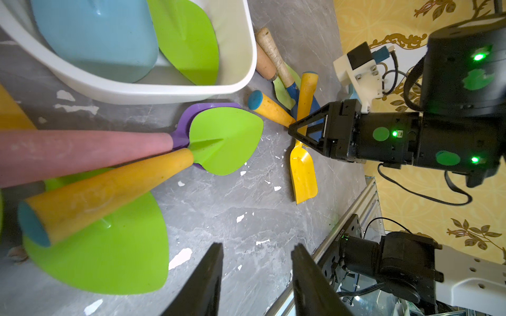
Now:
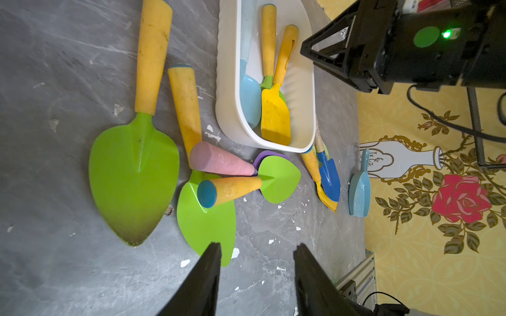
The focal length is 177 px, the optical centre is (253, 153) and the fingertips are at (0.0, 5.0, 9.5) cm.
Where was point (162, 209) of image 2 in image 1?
out of view
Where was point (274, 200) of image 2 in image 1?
[225, 170]
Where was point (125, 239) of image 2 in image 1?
out of view
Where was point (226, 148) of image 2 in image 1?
[116, 120]
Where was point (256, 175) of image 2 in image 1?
[184, 146]
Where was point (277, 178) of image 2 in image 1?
[228, 138]
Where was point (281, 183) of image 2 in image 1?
[235, 142]
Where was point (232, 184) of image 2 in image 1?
[103, 185]
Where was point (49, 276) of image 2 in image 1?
out of view
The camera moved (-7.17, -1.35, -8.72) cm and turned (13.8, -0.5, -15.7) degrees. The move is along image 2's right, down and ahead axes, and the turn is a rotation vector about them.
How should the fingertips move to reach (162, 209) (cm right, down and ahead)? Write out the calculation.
In image 1: out of view, so can't triangulate
Depth by eye ≈ 17.4 cm
Right of the camera ≈ -8.9 cm
Down from the camera ≈ 5.2 cm
From the fingertips = (right, down, depth) − fingertips = (-8.9, 5.2, 17.4) − (0.0, 5.0, 9.5) = (-8.9, 0.2, 7.9) cm
Between the fingers? no
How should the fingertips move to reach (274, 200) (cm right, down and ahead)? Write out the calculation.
In image 1: (225, 170)
Lens distortion: small
With the camera's turn undone = (225, 170) rotated by (-13.8, 0.5, 15.7) degrees = (216, 206)
Shift in x = 216 − 274 = -58 px
Pixels from centre = 216 − 253 = -37 px
Depth = (focal length × move right − pixels from centre × move ahead) ÷ shift = (177 × (-7.17) − (-37) × (-8.72)) ÷ (-58) = (-1269.09 − 322.64) ÷ (-58) = -1591.73 ÷ (-58) = 27.4 cm
Right of the camera ≈ 3.3 cm
Down from the camera ≈ 6.7 cm
From the fingertips = (right, down, depth) − fingertips = (3.3, 6.7, 27.4) − (0.0, 5.0, 9.5) = (3.3, 1.7, 17.9) cm
Between the fingers? no
